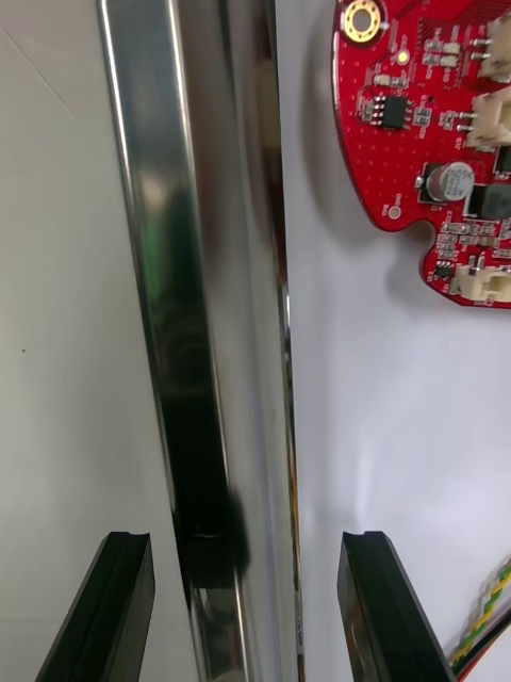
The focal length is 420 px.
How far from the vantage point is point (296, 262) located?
0.092 metres

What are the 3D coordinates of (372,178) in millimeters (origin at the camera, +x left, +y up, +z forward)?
(-22, 28, 73)

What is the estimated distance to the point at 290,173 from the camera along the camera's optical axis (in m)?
0.088

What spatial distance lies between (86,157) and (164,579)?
0.389 feet

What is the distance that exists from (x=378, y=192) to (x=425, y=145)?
1.1 centimetres

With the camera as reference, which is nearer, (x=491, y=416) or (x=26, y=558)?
(x=491, y=416)

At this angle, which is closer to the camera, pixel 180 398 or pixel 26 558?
pixel 180 398

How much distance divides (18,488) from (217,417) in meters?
0.086

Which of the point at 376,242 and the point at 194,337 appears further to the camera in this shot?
the point at 376,242

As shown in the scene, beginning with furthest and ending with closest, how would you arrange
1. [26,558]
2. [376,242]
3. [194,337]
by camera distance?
1. [26,558]
2. [376,242]
3. [194,337]

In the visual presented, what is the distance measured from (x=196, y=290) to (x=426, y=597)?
111 mm

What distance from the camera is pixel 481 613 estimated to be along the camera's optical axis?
11.6 centimetres

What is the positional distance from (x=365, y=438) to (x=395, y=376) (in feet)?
0.057

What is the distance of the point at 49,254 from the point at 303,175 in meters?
0.062

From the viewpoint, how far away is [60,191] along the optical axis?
9.5 cm

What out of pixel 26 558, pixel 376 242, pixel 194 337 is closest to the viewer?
pixel 194 337

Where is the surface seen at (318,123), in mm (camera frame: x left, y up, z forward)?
(-15, 44, 85)

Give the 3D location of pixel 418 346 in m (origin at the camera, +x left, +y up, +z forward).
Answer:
(-0.039, -0.001, 0.095)

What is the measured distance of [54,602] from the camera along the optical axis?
0.435 feet

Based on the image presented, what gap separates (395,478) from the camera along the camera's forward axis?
10.5 cm

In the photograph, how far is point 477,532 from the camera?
108 mm

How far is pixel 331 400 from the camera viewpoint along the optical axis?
10.1 cm

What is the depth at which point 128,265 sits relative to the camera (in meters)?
0.099
